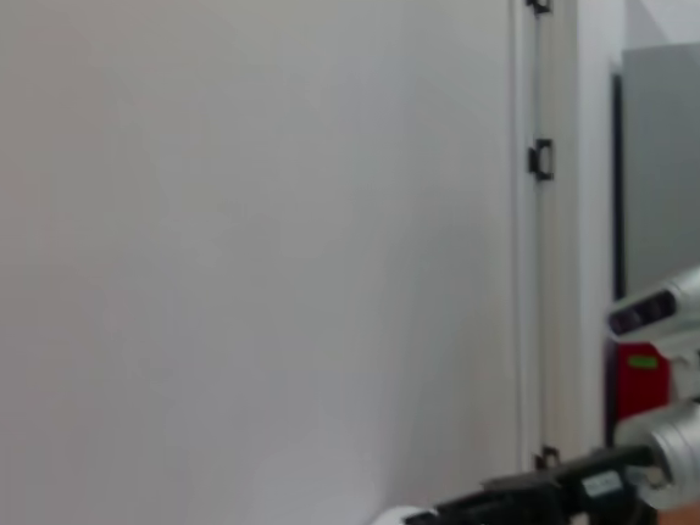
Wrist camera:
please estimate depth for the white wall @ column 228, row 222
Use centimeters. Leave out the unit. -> 55.7
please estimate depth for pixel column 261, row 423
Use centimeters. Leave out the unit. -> 60.0
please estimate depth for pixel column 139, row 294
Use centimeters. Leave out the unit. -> 47.1
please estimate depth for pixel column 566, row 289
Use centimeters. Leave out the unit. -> 156.1
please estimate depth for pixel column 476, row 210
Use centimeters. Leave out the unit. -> 111.7
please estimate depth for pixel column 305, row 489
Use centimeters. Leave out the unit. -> 66.8
